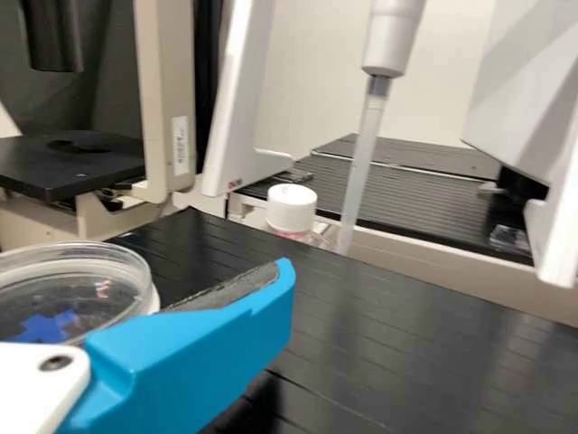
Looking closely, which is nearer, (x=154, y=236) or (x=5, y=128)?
(x=154, y=236)

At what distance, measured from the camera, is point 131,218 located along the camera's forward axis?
40.4cm

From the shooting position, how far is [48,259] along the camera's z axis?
20.5 centimetres

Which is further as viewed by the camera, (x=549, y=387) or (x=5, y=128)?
(x=5, y=128)

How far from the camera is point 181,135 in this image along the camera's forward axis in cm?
34.6

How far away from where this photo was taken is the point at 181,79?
326 mm

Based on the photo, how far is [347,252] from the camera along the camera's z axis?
1.025ft

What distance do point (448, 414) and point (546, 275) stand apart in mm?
140

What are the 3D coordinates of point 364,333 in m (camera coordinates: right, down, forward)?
(0.036, 0.055, 0.193)

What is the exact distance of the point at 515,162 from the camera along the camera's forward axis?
0.369m

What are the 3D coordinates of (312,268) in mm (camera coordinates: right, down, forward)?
(15, 32, 253)

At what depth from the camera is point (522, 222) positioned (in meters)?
0.371

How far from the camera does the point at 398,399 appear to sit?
156 millimetres

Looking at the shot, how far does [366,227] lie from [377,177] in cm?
17.5

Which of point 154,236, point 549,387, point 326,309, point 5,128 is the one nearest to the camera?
point 549,387

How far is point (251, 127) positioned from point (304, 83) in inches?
32.45

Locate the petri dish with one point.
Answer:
[82,289]

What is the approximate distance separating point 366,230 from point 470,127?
0.246 m
